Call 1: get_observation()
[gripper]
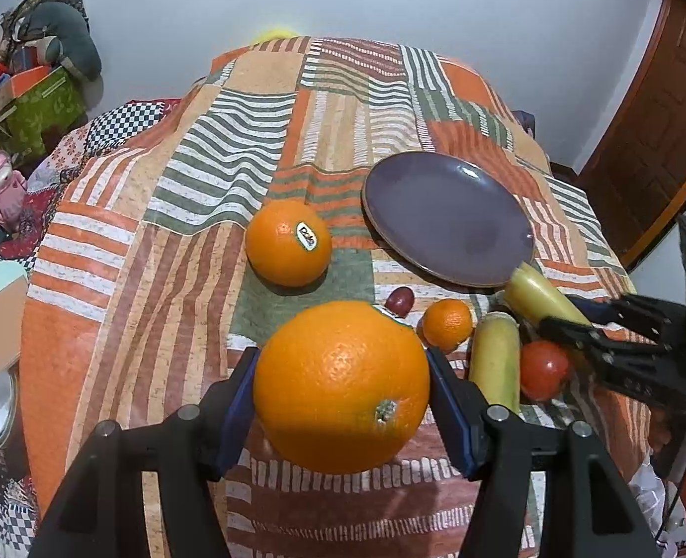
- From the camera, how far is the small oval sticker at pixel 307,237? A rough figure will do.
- I'd estimate 21 centimeters.
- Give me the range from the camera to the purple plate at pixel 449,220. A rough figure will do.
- Roughly 30 centimeters.
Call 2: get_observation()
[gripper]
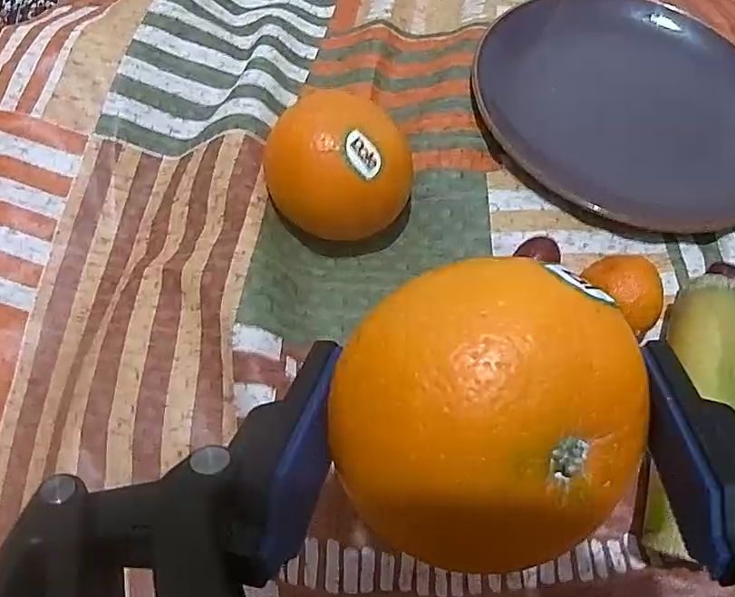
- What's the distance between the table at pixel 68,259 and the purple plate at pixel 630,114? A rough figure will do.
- It's about 31 centimeters.
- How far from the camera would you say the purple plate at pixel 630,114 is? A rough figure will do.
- I'd estimate 27 centimeters.
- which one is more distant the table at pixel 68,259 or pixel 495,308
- The more distant is the table at pixel 68,259.
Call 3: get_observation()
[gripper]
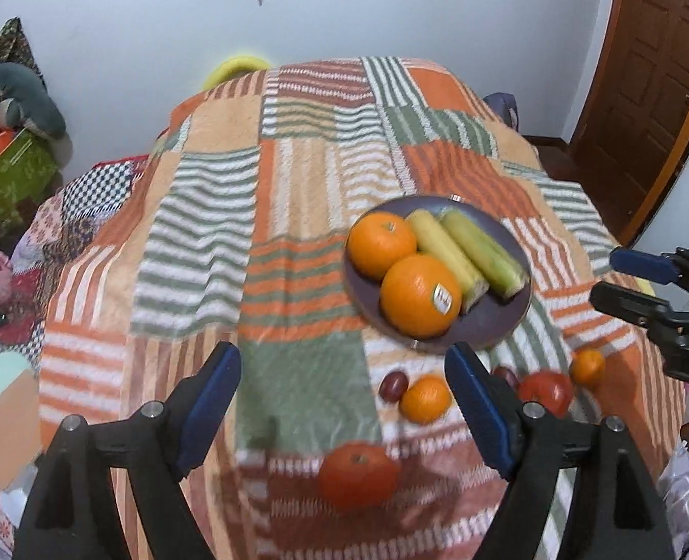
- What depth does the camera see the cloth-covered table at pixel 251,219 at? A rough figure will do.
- I'd say 35 centimeters.
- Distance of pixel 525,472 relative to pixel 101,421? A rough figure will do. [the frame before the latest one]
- Just about 18 centimeters.
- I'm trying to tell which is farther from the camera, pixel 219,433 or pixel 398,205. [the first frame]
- I'd go with pixel 398,205.
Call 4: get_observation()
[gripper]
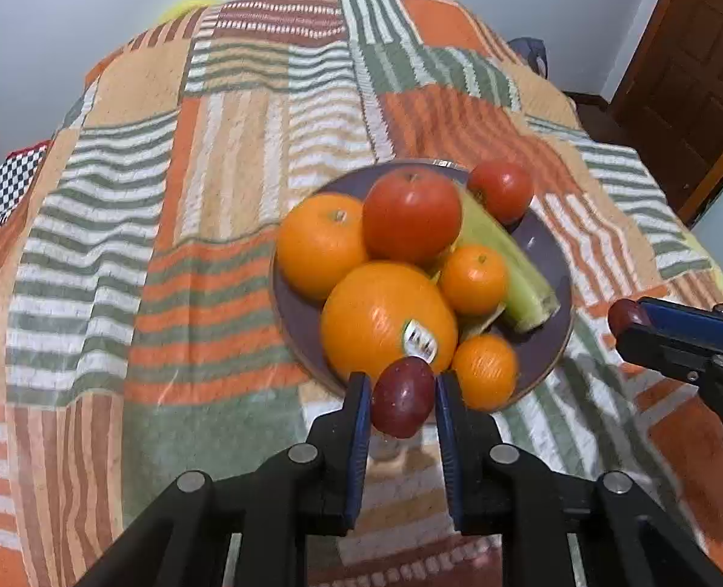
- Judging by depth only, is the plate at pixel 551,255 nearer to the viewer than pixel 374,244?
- no
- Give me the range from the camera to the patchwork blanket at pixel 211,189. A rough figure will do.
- About 27 centimeters from the camera.
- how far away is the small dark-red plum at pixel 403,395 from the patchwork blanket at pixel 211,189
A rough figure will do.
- approx 23 centimeters
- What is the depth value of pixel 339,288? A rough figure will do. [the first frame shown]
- Roughly 24 centimeters from the viewpoint.
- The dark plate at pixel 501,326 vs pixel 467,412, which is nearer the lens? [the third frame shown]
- It's pixel 467,412.
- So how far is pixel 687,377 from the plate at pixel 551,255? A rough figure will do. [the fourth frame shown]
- Estimated: 14 centimeters.
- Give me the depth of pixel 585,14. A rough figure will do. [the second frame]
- The camera is 30 centimeters from pixel 585,14.
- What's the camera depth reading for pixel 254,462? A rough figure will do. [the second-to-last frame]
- Depth: 18 centimeters.
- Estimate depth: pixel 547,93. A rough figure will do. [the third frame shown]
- I'd estimate 139 centimeters.
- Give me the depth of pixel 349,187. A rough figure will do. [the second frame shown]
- Pixel 349,187 sits about 22 centimeters away.
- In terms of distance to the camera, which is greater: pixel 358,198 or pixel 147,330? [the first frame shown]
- My answer is pixel 358,198.
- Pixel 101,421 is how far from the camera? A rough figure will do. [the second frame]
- 20 centimeters, roughly.
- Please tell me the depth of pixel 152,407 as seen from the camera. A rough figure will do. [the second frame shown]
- I'd say 21 centimeters.
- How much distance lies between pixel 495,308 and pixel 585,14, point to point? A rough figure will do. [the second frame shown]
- Just about 31 centimeters.
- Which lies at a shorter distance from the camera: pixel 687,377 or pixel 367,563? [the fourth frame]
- Pretty sure it's pixel 687,377.
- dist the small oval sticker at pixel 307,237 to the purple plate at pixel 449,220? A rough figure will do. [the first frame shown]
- I get 16 centimeters.
